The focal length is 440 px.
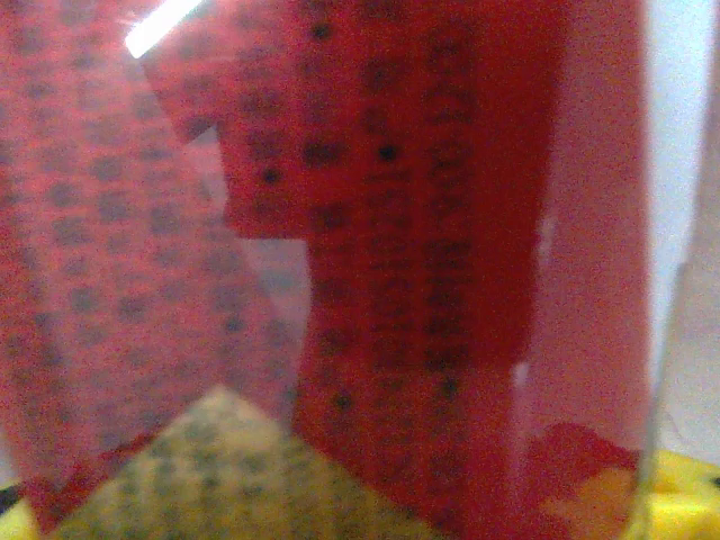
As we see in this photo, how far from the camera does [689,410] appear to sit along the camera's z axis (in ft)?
0.926

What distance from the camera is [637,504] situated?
57mm

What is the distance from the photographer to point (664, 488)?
6.5cm

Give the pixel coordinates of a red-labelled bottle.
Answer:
(429, 225)

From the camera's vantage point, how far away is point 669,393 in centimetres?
28.0

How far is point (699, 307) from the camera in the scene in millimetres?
275

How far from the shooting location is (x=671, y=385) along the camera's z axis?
28.0cm
